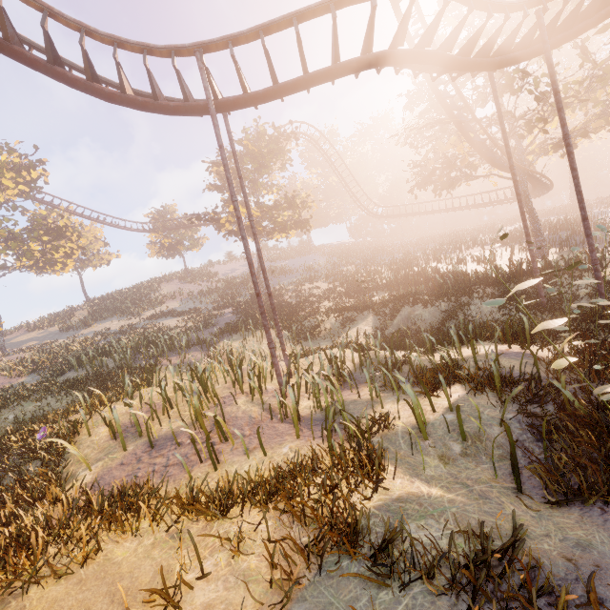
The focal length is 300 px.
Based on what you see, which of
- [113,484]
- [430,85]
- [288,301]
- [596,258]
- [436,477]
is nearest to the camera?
[436,477]

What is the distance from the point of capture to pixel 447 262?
94.6 ft

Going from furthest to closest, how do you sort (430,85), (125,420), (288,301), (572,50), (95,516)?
(572,50)
(288,301)
(430,85)
(125,420)
(95,516)

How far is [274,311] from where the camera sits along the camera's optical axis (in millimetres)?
10219

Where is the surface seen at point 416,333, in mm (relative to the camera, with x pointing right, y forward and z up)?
(4997, 13727, -1265)

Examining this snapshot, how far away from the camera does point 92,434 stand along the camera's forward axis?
8398 millimetres

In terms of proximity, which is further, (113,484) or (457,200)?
(457,200)

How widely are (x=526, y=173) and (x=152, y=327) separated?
32760 mm

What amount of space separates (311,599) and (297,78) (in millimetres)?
10745

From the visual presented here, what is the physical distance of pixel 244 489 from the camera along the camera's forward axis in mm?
4156

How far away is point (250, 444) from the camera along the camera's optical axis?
640 cm

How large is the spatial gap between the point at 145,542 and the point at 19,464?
6.61 m

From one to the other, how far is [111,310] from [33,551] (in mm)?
41791

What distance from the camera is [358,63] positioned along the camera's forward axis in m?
8.41

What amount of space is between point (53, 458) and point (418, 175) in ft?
97.9

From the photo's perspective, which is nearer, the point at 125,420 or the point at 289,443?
the point at 289,443

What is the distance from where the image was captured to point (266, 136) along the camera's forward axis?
28.8 metres

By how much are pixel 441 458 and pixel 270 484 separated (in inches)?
108

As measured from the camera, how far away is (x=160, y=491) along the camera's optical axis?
5.74 meters

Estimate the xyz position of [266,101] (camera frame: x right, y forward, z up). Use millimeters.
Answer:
(-1123, 8875, 5921)

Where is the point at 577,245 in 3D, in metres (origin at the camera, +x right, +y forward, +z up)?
(19.60, 21.97, 4.29)

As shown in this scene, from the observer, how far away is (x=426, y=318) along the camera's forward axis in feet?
46.7

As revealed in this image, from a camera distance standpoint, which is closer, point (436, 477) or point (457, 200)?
point (436, 477)
